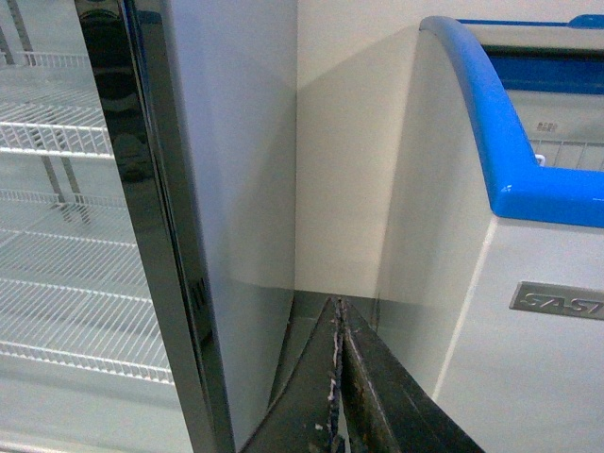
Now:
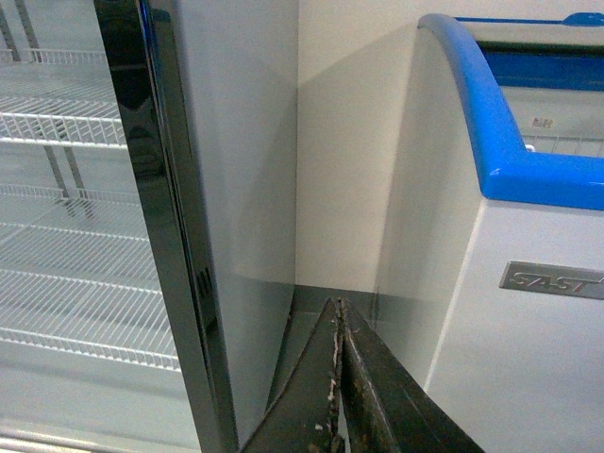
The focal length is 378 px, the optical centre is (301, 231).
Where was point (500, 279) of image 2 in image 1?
[511, 300]
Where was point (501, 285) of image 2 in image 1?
[512, 306]
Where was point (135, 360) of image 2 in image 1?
[130, 374]
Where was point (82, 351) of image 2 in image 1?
[75, 364]
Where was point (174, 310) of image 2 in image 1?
[166, 327]
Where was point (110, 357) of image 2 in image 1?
[104, 370]
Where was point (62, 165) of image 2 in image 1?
[57, 169]
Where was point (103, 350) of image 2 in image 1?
[96, 363]
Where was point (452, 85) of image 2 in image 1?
[457, 91]
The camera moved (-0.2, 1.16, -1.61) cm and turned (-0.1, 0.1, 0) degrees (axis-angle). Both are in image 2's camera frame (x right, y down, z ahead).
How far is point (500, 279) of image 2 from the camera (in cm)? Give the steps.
In image 1: (511, 300)
Lens distortion: small
With the camera's turn undone = (511, 300) rotated by (0.1, -0.1, 0) degrees = (510, 299)
Parallax in y = 299 - 279 = 20 px
Pixels from centre = 299 - 231 = 68 px
Depth = (focal length * move down - pixels from centre * move ahead) / parallax = (378 * 1.16 - 68 * (-1.61)) / 20 = (438.48 - (-109.48)) / 20 = 547.96 / 20 = 27.4 cm
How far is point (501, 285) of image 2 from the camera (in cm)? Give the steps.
In image 1: (512, 306)
Lens distortion: small
With the camera's turn undone = (512, 306) rotated by (0.1, -0.1, 0) degrees = (511, 305)
Parallax in y = 305 - 285 = 20 px
Pixels from centre = 305 - 231 = 74 px
Depth = (focal length * move down - pixels from centre * move ahead) / parallax = (378 * 1.16 - 74 * (-1.61)) / 20 = (438.48 - (-119.14)) / 20 = 557.62 / 20 = 27.9 cm
